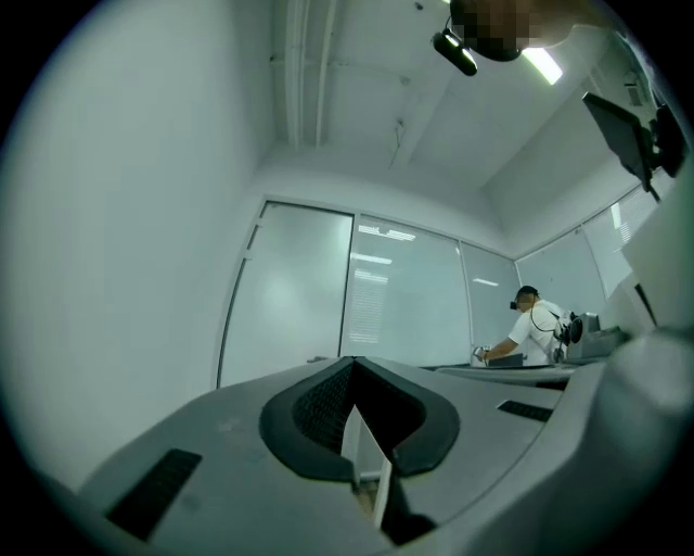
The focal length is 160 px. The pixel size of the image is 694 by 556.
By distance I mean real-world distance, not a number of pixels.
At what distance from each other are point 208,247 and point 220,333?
708 millimetres

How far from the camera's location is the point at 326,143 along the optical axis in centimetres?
191.0

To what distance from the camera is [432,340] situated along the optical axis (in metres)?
1.31

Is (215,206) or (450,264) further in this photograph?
(450,264)

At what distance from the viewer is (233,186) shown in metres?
1.24

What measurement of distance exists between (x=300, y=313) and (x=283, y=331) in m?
0.19

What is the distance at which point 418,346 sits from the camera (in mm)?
1277

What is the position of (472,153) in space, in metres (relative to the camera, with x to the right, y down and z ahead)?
(1.825, -1.823, 1.726)

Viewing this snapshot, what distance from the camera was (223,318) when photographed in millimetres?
1065

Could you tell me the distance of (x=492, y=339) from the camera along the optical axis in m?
1.41

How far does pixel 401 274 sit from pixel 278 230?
1208 mm

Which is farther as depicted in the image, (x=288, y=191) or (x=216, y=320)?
(x=288, y=191)

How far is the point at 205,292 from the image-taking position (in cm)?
107.4

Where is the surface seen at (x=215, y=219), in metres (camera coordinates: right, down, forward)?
(-1.121, -0.481, 1.113)

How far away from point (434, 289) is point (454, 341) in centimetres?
54.5

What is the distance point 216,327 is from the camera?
1.03m

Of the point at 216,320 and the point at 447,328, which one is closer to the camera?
the point at 216,320

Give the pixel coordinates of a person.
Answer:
[535, 331]
